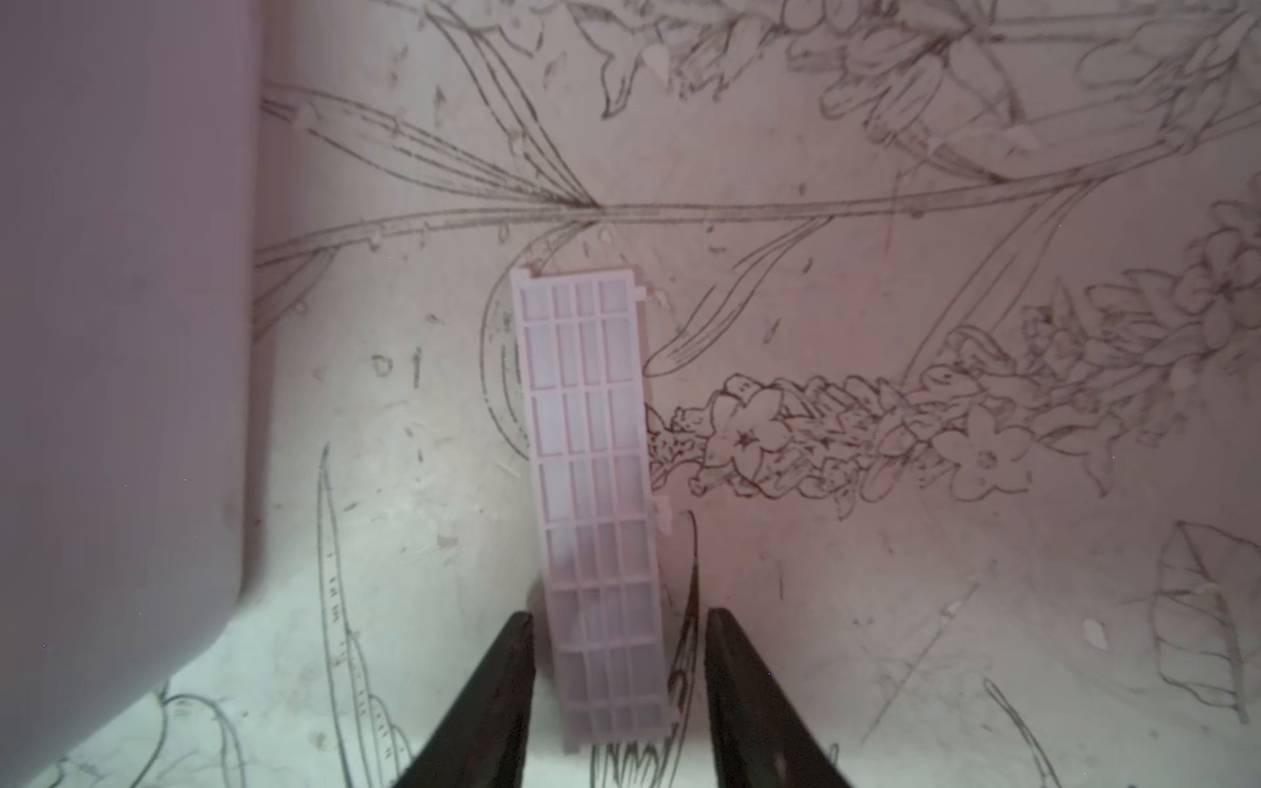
- Planning a pinch grasp on the cover: how wide is it?
- That'd be about 2.5cm.
- From the image, estimate how long the cover really is.
- It's 9.9cm long.
- If I'm looking through this camera, how far away is the cover?
- 9.5cm.
